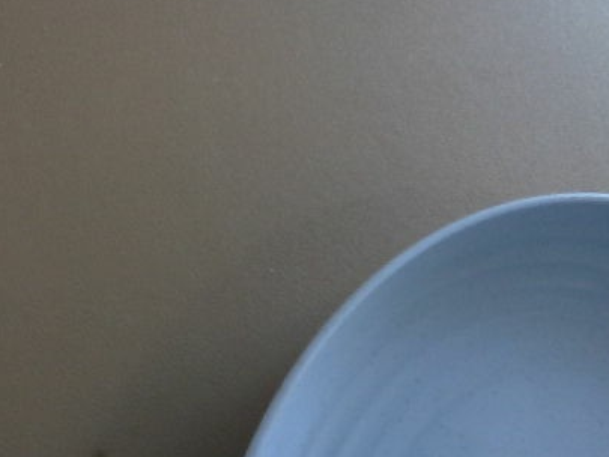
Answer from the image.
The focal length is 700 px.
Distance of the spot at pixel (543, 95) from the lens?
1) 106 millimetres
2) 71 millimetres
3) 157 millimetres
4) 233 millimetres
4) 233 millimetres
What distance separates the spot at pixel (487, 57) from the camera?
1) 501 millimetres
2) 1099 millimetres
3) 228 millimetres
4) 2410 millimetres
3) 228 millimetres
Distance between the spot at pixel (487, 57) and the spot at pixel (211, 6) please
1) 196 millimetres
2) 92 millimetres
2) 92 millimetres
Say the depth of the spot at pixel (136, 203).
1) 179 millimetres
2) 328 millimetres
1) 179 millimetres
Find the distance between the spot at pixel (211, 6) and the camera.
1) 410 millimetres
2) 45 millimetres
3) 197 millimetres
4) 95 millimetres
3) 197 millimetres
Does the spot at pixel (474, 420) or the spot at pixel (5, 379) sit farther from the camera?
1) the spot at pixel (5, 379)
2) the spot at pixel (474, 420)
2) the spot at pixel (474, 420)
